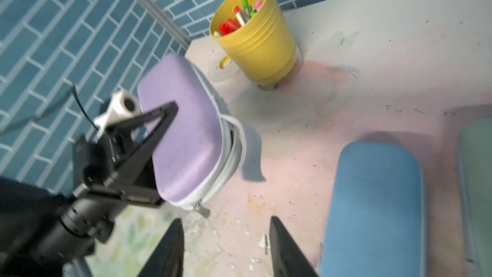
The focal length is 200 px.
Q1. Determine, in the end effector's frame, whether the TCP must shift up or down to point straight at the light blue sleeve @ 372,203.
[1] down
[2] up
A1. 1

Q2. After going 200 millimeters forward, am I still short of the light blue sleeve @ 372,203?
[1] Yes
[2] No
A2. 2

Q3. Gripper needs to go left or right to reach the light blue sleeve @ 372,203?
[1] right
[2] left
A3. 1

